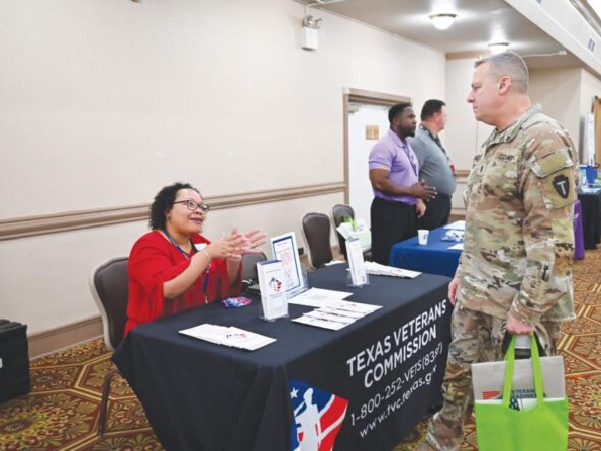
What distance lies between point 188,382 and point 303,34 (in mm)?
4305

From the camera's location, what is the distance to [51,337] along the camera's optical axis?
11.8 ft

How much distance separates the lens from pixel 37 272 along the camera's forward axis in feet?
11.5

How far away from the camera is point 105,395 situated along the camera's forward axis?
2462 mm

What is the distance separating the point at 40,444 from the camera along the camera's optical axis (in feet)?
8.21

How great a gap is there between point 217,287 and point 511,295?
1245 mm

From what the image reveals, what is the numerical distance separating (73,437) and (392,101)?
5509 mm

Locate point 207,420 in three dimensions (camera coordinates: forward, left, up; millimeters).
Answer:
(1733, 285, -601)

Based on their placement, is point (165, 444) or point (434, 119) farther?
point (434, 119)

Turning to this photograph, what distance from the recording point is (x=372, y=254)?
4.27 metres

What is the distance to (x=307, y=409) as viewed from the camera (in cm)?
164

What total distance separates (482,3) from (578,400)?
413 centimetres

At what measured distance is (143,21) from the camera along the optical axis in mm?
3918

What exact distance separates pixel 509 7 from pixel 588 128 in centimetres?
553

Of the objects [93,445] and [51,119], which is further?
[51,119]

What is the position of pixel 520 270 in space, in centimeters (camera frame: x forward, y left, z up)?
(171, -70, -14)

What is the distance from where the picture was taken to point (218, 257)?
83.5 inches

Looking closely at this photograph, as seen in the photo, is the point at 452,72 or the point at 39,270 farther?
the point at 452,72

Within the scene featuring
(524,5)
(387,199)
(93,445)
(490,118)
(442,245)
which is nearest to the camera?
(490,118)

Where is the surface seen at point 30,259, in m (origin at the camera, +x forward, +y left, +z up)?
(3.45, 1.61, -0.20)

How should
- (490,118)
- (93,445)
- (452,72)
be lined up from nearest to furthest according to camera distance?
(490,118) → (93,445) → (452,72)

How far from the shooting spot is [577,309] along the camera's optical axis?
168 inches

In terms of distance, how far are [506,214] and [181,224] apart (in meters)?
1.30
